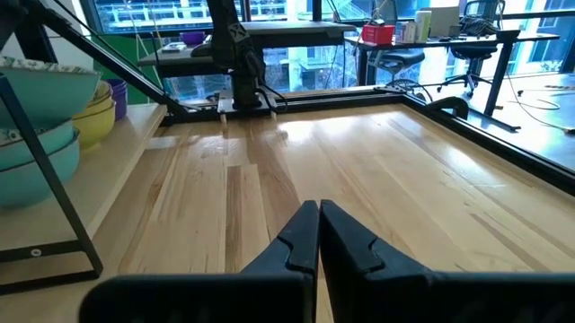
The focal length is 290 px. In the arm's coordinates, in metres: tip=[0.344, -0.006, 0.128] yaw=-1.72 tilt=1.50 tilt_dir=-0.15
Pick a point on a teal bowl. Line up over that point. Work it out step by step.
Teal bowl: pixel (24, 191)
Spot straight below the gripper: below the picture
Offset right in the picture ≈ -0.252 m
Offset up in the picture ≈ 0.133 m
Picture right, in the arm's axes = (cos(yaw), sin(yaw)) = (cos(-1.72), sin(-1.72)) = (-0.149, -0.989)
Picture up, in the arm's axes = (-sin(yaw), cos(yaw)) = (0.989, -0.149)
Move = offset right * picture right + offset up * picture up = -0.252 * (-0.149, -0.989) + 0.133 * (0.989, -0.149) = (0.169, 0.229) m
Goal = tip + move = (0.344, -0.006) + (0.169, 0.229) = (0.513, 0.223) m
Length of the move = sqrt(0.169^2 + 0.229^2) = 0.285 m
Already lined up (within 0.02 m)? 0.285 >= 0.02, so no
